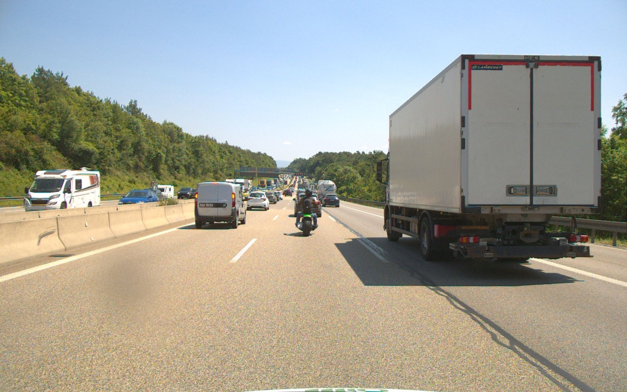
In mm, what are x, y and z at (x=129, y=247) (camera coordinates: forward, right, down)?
(14711, -5272, 1447)

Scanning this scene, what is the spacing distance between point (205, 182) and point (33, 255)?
1105 cm

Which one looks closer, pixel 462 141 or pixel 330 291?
pixel 330 291

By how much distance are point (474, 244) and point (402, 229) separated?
6726 millimetres

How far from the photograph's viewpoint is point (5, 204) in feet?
149

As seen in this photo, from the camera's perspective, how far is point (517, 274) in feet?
33.6

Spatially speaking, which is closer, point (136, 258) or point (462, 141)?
point (462, 141)

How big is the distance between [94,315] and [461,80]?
7147 millimetres

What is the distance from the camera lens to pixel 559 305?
7.42 m

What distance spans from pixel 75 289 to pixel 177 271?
7.51 feet

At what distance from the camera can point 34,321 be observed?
6139 millimetres

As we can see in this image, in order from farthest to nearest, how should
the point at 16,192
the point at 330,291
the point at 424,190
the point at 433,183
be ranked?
1. the point at 16,192
2. the point at 424,190
3. the point at 433,183
4. the point at 330,291

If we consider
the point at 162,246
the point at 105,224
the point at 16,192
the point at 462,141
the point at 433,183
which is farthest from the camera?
the point at 16,192

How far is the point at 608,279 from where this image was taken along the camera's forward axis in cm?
972

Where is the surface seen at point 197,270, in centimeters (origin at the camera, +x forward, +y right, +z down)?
(1034, -238, 146)

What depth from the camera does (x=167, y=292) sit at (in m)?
8.10

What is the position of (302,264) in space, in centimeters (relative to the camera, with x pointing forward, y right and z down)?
(1146, -35, 148)

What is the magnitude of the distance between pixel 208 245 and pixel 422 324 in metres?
10.1

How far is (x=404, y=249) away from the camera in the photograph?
1477cm

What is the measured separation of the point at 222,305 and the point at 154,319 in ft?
3.44

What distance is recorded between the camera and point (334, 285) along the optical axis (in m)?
8.86

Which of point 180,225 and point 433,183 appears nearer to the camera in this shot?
point 433,183

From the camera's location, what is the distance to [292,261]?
12.0 metres
